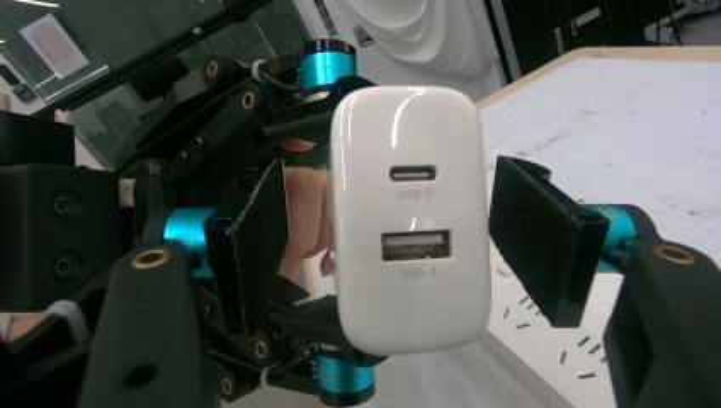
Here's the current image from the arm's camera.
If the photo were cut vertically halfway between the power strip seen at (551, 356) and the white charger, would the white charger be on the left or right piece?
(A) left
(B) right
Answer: A
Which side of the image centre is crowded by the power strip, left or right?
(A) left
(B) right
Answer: B
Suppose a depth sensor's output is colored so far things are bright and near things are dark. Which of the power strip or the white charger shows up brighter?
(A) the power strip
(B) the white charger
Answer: A
